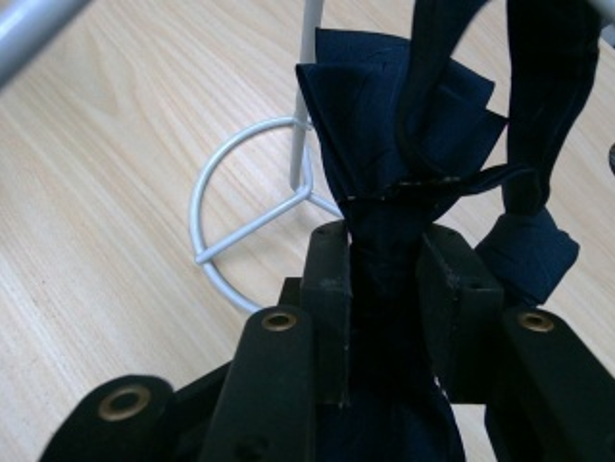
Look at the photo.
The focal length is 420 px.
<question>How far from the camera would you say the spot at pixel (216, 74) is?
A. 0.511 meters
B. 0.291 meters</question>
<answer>B</answer>
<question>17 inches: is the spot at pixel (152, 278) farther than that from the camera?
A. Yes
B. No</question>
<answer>B</answer>
